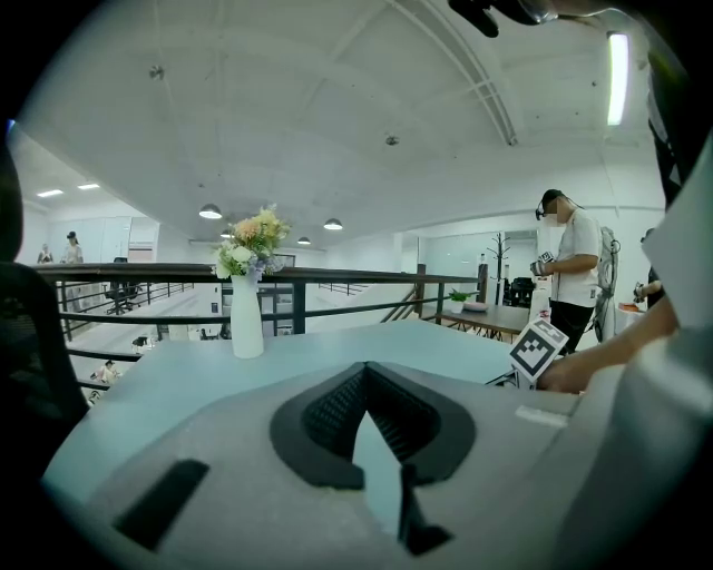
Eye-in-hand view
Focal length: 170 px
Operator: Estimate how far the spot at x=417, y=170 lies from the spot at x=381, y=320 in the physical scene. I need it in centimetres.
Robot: 329 cm
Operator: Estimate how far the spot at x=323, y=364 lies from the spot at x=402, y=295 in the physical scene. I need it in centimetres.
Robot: 310 cm
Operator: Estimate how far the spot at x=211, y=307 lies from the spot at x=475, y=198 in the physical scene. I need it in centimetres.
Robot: 789 cm
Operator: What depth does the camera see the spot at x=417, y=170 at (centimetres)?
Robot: 324 cm
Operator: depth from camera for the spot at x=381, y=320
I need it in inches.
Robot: 119 in
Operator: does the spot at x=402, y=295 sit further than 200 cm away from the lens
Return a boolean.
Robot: true
